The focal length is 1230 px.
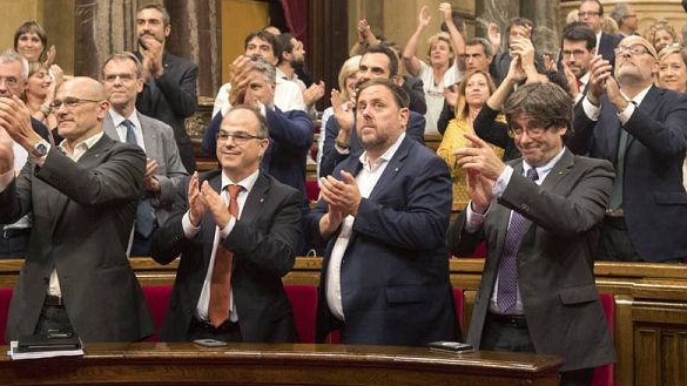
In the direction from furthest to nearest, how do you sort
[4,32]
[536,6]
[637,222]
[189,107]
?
[536,6]
[4,32]
[189,107]
[637,222]

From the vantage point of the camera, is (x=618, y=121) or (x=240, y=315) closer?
(x=240, y=315)

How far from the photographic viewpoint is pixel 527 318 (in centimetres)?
305

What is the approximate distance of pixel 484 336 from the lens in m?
3.16

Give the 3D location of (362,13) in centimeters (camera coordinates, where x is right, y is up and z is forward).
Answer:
(17, 166, 1137)

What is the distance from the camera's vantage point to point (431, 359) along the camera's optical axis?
255 centimetres

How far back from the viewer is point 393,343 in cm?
324

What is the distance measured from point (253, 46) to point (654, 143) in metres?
2.19

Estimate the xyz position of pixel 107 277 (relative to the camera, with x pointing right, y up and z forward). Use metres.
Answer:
(-0.63, -0.23, 3.30)

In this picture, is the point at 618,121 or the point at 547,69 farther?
the point at 547,69

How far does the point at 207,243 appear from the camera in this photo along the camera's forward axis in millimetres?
3368

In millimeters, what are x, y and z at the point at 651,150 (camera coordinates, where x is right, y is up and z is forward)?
(1070, 147, 4266)

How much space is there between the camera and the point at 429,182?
3.36 m

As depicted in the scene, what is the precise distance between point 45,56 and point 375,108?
329cm

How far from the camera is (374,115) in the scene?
3386 millimetres

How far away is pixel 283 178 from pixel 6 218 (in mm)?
1397

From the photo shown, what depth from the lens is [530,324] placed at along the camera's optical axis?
3042 mm

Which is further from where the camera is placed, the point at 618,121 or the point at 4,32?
the point at 4,32

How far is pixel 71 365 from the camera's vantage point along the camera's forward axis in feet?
8.70

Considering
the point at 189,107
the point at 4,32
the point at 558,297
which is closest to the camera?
the point at 558,297

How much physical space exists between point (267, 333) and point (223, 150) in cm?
52

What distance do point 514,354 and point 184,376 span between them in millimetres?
718

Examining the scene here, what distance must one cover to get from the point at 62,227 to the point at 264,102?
1095 mm
